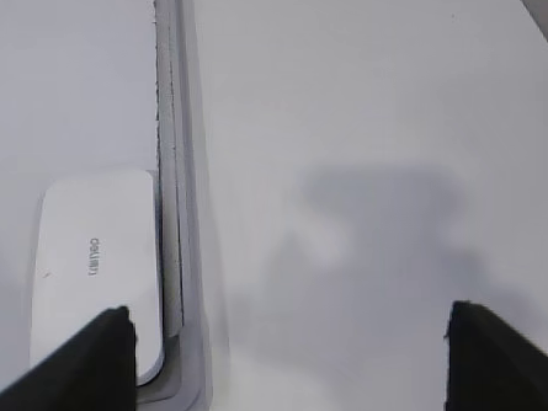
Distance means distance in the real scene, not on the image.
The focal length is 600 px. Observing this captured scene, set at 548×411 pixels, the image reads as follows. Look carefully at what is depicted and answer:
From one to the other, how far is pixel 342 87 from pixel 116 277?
0.242 m

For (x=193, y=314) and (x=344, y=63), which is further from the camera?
(x=344, y=63)

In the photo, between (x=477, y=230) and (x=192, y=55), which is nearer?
(x=477, y=230)

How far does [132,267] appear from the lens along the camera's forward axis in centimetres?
31.4

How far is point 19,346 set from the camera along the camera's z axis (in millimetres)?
330

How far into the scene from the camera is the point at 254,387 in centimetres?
31.9

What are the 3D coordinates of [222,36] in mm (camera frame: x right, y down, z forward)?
(-43, -142, 511)

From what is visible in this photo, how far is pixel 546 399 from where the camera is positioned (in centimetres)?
8.2

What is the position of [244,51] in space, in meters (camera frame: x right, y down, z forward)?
(-0.024, -0.126, 0.498)

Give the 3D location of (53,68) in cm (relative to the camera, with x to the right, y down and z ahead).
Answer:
(-17.0, -10.6, 48.0)

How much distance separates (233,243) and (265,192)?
4.6cm

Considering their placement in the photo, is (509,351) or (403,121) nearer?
(509,351)

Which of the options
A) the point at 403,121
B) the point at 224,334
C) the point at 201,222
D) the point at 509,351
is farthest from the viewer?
the point at 403,121

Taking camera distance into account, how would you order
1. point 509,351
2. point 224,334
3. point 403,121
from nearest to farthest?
point 509,351 → point 224,334 → point 403,121

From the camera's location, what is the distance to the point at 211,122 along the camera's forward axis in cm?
44.6

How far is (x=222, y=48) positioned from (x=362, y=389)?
1.001 ft

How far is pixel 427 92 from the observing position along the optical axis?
461 millimetres

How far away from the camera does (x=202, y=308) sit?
0.349m

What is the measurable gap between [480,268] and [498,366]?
0.282 m

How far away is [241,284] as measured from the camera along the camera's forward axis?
0.358 metres

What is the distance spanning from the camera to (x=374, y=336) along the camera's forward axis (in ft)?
1.098

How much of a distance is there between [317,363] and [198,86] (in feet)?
0.798

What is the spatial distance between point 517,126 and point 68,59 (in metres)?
0.346
